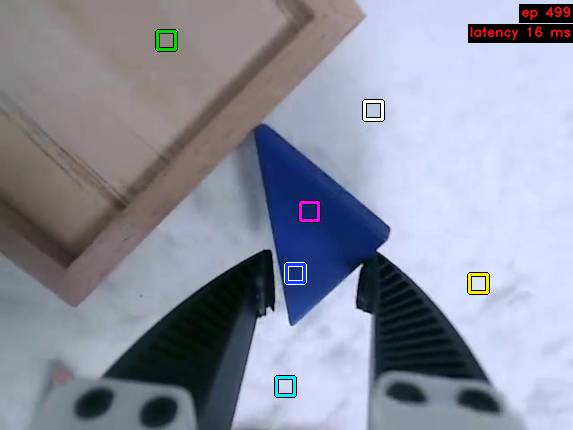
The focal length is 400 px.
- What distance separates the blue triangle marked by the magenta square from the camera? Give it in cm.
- 11.3 cm
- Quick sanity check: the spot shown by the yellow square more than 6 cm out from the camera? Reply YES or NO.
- YES
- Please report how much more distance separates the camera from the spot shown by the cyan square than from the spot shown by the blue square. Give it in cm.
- 2.8 cm
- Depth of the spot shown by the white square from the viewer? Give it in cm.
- 11.8 cm
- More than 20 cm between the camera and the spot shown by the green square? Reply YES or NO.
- NO
